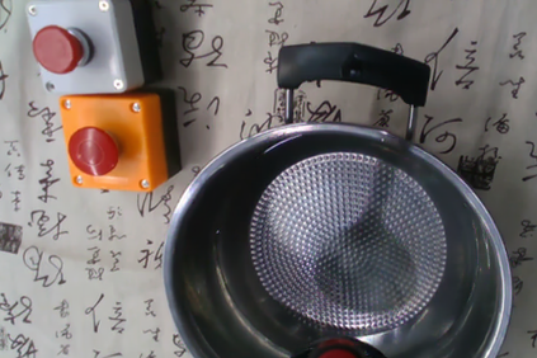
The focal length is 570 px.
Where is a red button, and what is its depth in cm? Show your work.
Position in the image: (93, 145)
Endpoints: (75, 132), (112, 169)
Size in the image = √((112 − 75)² + (169 − 132)²) = 52 px
Physical size ≈ 4.0 cm
Depth = focal length × physical size ÷ size in the image = 570 × 4.0 ÷ 52 = 43.8 cm
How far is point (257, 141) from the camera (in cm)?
42.5
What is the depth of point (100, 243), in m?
0.582
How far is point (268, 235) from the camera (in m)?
0.548
